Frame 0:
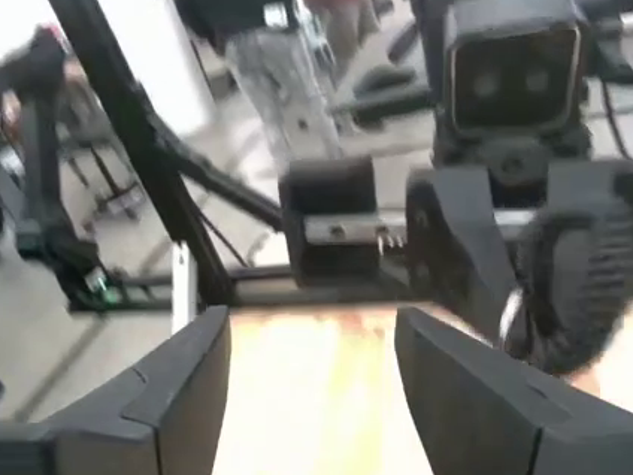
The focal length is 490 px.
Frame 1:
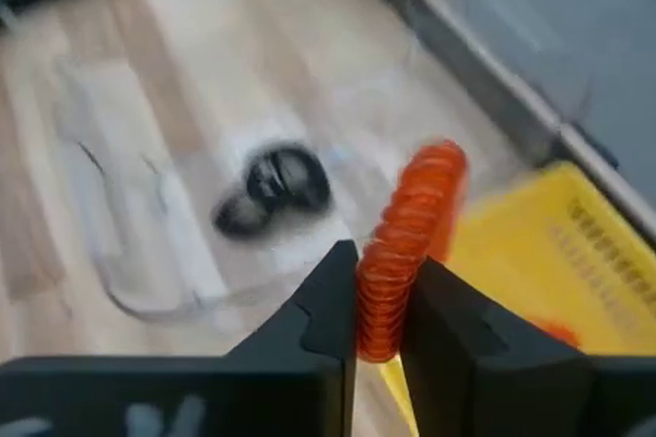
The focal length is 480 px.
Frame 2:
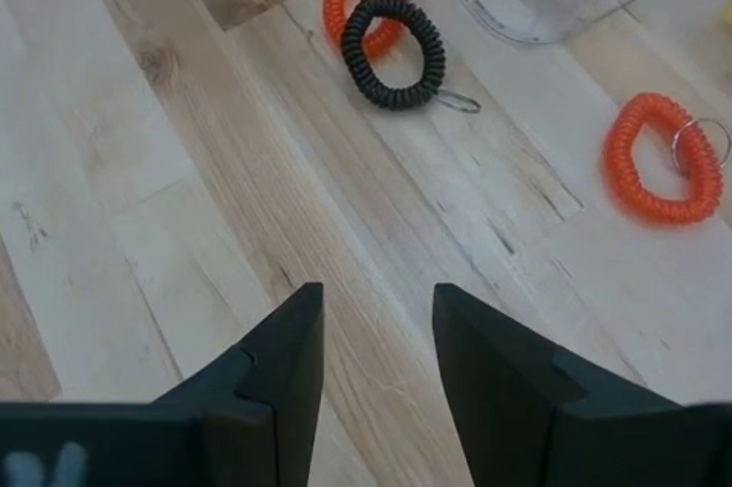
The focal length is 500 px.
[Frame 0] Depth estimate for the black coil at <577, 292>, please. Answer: ~12.5 cm.
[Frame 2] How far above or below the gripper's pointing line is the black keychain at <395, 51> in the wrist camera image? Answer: 4.6 cm up.
